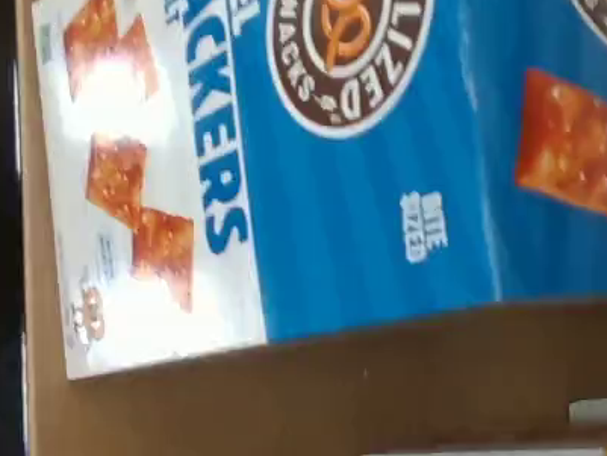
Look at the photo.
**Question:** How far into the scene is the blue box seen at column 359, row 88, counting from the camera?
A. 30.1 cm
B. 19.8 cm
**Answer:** B. 19.8 cm

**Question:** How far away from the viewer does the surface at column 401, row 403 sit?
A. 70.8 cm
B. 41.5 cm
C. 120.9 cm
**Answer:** B. 41.5 cm

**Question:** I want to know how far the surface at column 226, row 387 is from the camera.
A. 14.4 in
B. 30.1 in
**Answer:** A. 14.4 in

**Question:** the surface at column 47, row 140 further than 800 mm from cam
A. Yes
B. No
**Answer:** B. No

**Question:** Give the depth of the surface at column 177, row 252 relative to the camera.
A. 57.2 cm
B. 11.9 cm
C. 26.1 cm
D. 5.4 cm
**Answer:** C. 26.1 cm

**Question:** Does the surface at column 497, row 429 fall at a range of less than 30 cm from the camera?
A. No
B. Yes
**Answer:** A. No

